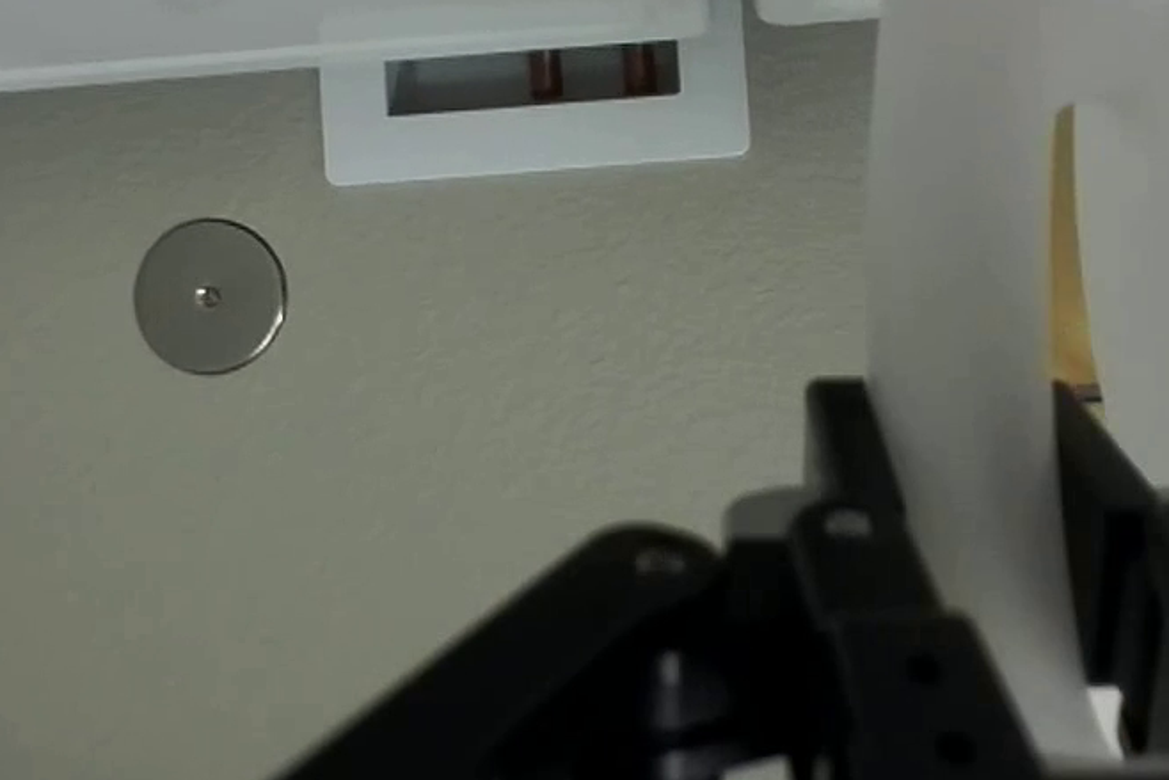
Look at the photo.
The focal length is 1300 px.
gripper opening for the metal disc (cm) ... 9.5
